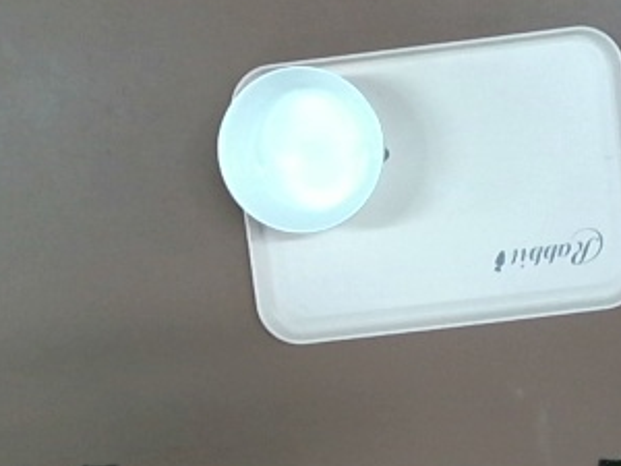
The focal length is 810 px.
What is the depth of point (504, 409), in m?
0.637
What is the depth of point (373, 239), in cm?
63.3
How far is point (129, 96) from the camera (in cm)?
63.2
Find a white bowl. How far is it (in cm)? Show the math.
Position in the image: (299, 133)
Edges: (241, 90), (359, 208)
Size in pixels = √((359 - 241)² + (208 - 90)²) = 167 px
True size ≈ 12.3 cm
Distance from the camera = focal length · true size / size in pixels = 810 · 12.3 / 167 = 59.7 cm
